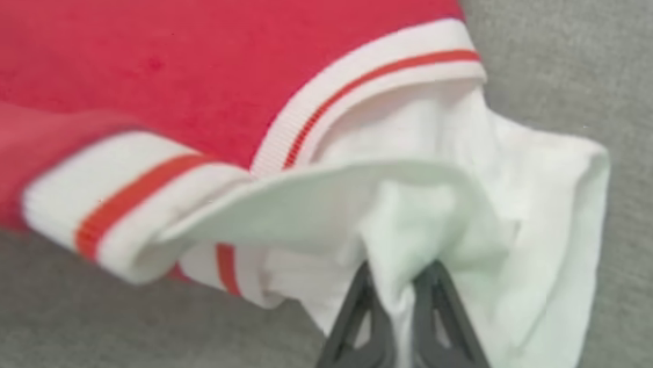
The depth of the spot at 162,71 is 6.6 in.
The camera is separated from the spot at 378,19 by 6.5 in.
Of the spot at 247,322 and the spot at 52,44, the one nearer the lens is the spot at 247,322.
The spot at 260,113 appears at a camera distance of 6.1 in.
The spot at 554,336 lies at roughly 4.6 in from the camera.
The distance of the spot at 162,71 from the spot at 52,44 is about 1.4 in.
